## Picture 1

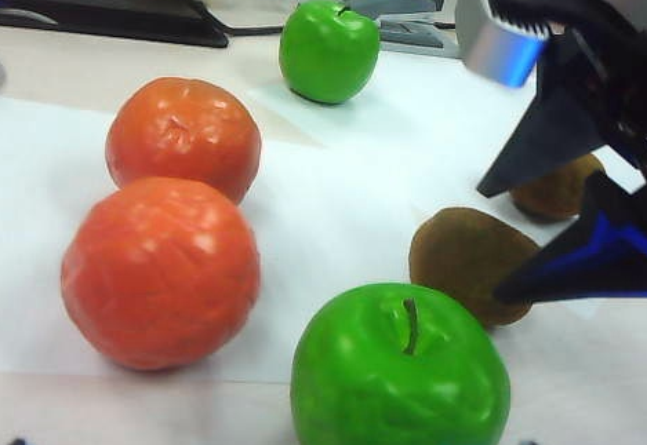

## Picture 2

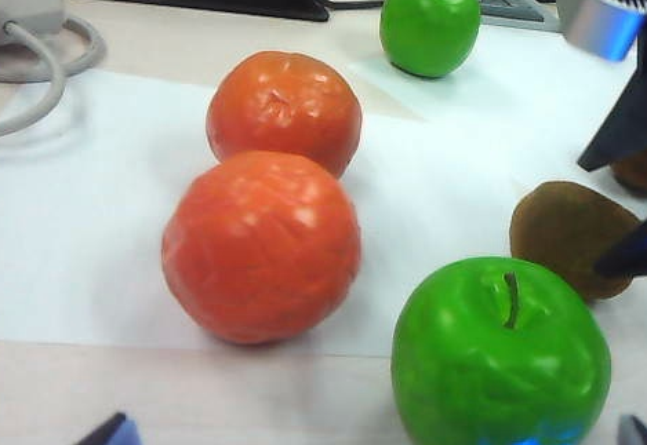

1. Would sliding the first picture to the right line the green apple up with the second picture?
yes
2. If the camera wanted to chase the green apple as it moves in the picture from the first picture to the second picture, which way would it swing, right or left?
right
